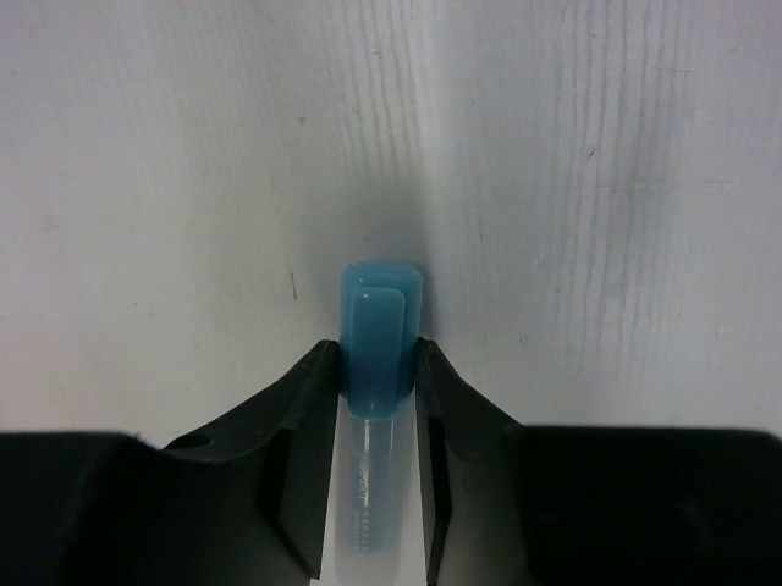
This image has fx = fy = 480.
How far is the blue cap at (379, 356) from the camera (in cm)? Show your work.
Physical size ≈ 4.6 cm
Edges: (378, 418), (382, 262)
Size in pixels = √((382 - 378)² + (418 - 262)²) = 156 px
Distance from the camera = focal length × physical size / size in pixels = 480 × 4.6 / 156 = 14.2 cm
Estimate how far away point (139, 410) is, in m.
0.184
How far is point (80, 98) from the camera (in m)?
0.144
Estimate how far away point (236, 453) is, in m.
0.062
